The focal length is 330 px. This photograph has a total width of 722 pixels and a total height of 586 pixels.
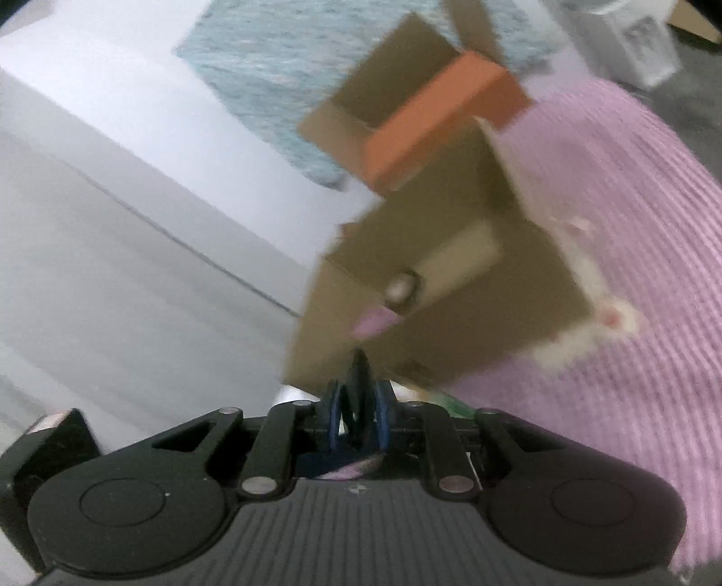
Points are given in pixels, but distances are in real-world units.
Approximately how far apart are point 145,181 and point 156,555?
51.41 inches

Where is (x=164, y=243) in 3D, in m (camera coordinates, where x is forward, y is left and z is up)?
(1.176, 0.774, 0.257)

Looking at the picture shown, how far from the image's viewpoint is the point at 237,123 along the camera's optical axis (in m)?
1.295

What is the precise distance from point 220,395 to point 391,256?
971 millimetres

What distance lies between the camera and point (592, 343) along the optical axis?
209mm

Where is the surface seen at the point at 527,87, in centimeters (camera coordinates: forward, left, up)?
(103.0, -68.2, 89.1)

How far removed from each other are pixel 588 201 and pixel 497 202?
126mm

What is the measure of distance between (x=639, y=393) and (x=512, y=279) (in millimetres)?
120

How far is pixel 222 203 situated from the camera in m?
1.078

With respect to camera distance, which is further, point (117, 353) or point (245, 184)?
point (245, 184)

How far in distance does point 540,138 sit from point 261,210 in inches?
40.42

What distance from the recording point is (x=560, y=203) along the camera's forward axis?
11.76 inches

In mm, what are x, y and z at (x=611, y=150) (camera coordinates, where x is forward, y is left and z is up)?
(257, -269, 168)

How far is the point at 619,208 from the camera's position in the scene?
231mm

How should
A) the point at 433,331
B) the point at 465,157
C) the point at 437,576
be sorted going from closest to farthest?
the point at 437,576 → the point at 433,331 → the point at 465,157

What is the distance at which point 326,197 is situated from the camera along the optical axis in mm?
1482

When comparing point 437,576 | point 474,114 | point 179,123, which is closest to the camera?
point 437,576

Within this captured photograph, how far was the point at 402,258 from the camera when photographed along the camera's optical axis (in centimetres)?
47.3

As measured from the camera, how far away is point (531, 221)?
0.571 ft

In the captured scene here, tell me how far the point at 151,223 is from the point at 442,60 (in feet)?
3.945

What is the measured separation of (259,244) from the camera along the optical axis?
1160 mm

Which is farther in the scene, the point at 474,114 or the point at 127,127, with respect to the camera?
the point at 127,127
